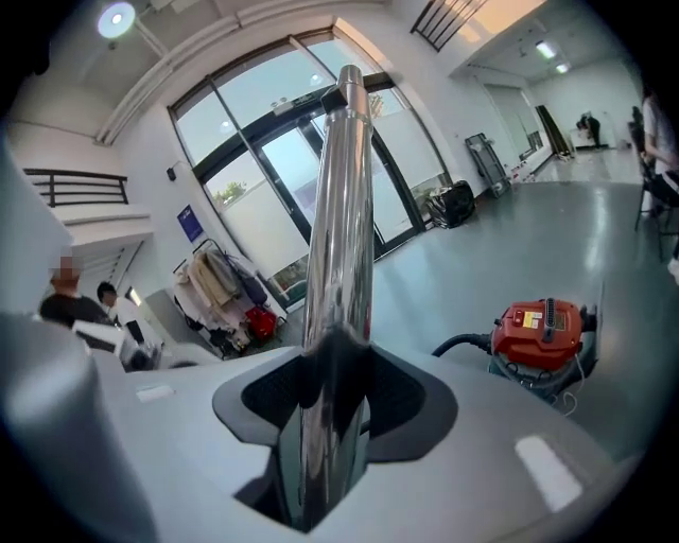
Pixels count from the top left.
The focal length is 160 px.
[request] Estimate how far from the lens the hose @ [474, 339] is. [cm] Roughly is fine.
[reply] 50
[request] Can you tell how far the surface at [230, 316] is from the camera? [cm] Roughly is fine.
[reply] 179
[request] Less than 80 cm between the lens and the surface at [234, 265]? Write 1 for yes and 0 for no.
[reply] 0
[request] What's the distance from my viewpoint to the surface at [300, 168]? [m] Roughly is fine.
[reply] 2.07
